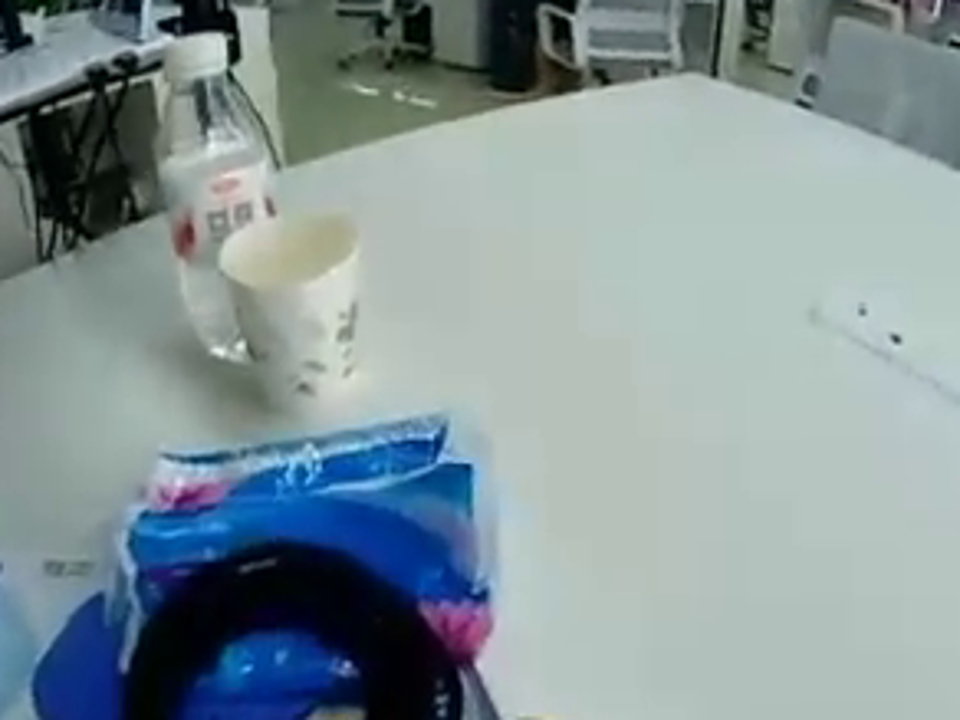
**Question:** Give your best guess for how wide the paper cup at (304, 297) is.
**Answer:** 5.5 centimeters

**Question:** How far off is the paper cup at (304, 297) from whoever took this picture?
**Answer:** 29.2 centimeters

